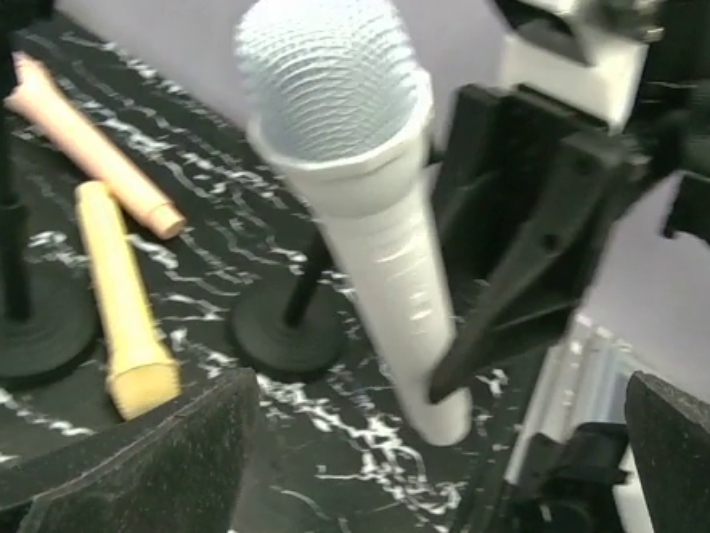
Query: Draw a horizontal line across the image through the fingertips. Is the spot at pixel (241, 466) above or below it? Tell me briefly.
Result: In the image, the spot at pixel (241, 466) is below the fingertips.
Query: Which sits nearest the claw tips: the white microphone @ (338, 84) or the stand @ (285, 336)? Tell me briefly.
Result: The white microphone is the nearer one.
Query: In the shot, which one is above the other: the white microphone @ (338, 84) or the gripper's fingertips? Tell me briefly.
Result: In the shot, the white microphone @ (338, 84) is above the gripper's fingertips.
